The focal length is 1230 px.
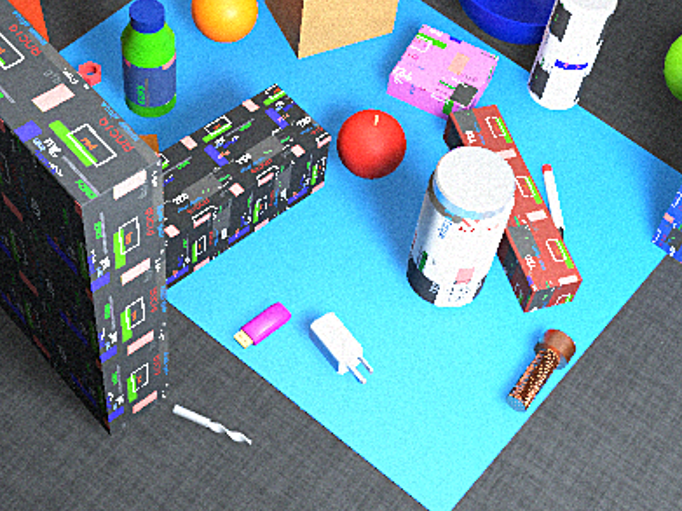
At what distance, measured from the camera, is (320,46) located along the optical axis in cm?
120.0

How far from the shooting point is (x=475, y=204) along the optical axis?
0.942 metres

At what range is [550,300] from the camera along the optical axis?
1.061m

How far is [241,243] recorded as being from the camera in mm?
1075

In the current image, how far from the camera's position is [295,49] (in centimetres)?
119.8

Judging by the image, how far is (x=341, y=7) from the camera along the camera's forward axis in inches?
45.97

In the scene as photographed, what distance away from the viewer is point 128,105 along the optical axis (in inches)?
45.00

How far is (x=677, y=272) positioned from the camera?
43.63 inches

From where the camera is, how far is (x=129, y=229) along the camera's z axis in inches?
30.11
